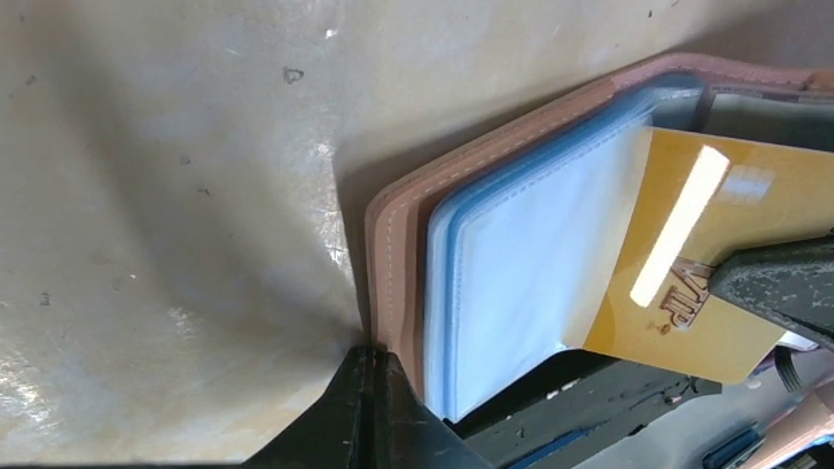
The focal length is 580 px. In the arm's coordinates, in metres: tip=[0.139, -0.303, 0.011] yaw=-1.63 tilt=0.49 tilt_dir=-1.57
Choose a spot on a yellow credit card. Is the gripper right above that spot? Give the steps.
Yellow credit card: at (734, 196)
Where the gripper would land: (367, 360)
Gap right in the image ≈ 0.081 m
Gap up in the image ≈ 0.042 m
Image right, in the arm's axes = (cos(yaw), sin(yaw)) = (cos(-1.63), sin(-1.63)) = (-0.059, -0.998)
Image up, in the arm's axes = (-sin(yaw), cos(yaw)) = (0.998, -0.059)
Move = gap right · image right + gap up · image up = 0.081 · (-0.059, -0.998) + 0.042 · (0.998, -0.059) = (0.037, -0.083) m
Goal = tip + move = (0.139, -0.303) + (0.037, -0.083) = (0.176, -0.386) m
Distance to move = √(0.037² + (-0.083)²) = 0.091 m
Lined up (within 0.02 m)? 0.091 ≥ 0.02, so no
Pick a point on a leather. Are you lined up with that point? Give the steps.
Leather: at (398, 211)
Where the gripper would land: (367, 360)
Gap right in the image ≈ 0.004 m
Gap up in the image ≈ 0.054 m
Image right, in the arm's axes = (cos(yaw), sin(yaw)) = (cos(-1.63), sin(-1.63)) = (-0.059, -0.998)
Image up, in the arm's axes = (-sin(yaw), cos(yaw)) = (0.998, -0.059)
Move = gap right · image right + gap up · image up = 0.004 · (-0.059, -0.998) + 0.054 · (0.998, -0.059) = (0.054, -0.007) m
Goal = tip + move = (0.139, -0.303) + (0.054, -0.007) = (0.193, -0.310) m
Distance to move = √(0.054² + (-0.007)²) = 0.054 m
Lined up (within 0.02 m)? 0.054 ≥ 0.02, so no
